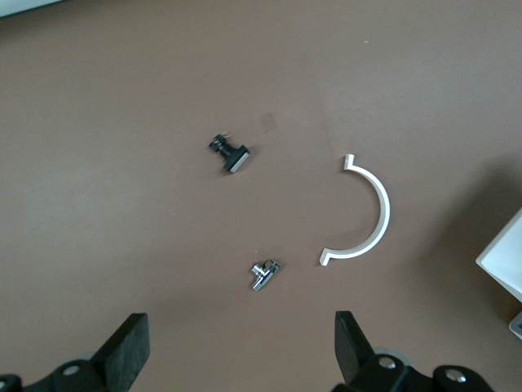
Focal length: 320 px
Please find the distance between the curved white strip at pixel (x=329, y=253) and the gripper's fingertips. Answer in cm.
Around 40.0 cm
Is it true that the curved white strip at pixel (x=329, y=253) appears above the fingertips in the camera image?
Yes
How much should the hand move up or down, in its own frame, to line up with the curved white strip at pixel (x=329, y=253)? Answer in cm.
Down: 6.4 cm
